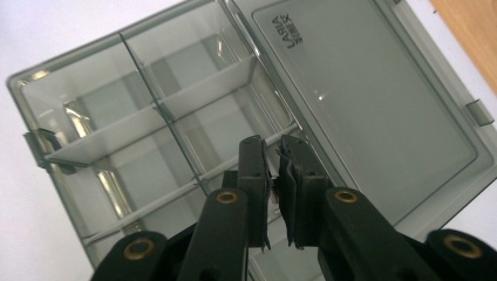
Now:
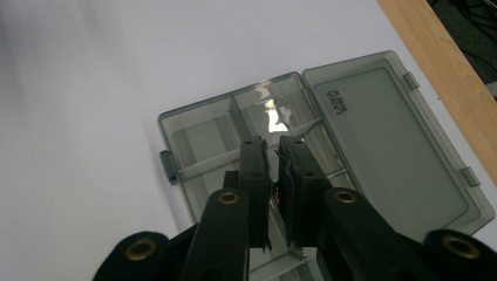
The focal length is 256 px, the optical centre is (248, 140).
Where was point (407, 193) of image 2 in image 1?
[393, 145]
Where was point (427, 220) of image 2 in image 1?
[421, 178]
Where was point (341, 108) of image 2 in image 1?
[294, 39]
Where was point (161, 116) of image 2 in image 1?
[12, 81]
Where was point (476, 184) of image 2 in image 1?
[488, 122]
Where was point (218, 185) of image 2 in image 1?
[134, 166]
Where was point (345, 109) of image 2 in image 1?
[299, 40]
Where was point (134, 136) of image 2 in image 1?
[11, 115]
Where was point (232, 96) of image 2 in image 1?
[120, 38]
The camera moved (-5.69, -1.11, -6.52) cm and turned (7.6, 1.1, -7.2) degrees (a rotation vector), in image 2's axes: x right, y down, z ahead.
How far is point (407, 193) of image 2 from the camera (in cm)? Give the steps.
In image 1: (393, 145)
Lens distortion: small
Corrected for the turn = (393, 145) rotated by (-7.6, -1.1, 7.2) degrees = (385, 197)
Parallax in x = 385 - 407 = -22 px
Pixels from centre = 385 - 248 = 137 px
Depth = (focal length × move right - pixels from centre × move ahead) / parallax = (256 × (-5.69) - 137 × (-6.52)) / (-22) = (-1456.64 - (-893.24)) / (-22) = -563.4 / (-22) = 25.6 cm
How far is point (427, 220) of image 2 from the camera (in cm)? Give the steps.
In image 1: (421, 178)
Lens distortion: small
Corrected for the turn = (421, 178) rotated by (-7.6, -1.1, 7.2) degrees = (411, 235)
Parallax in x = 411 - 427 = -16 px
Pixels from centre = 411 - 248 = 163 px
Depth = (focal length × move right - pixels from centre × move ahead) / parallax = (256 × (-5.69) - 163 × (-6.52)) / (-16) = (-1456.64 - (-1062.76)) / (-16) = -393.88 / (-16) = 24.6 cm
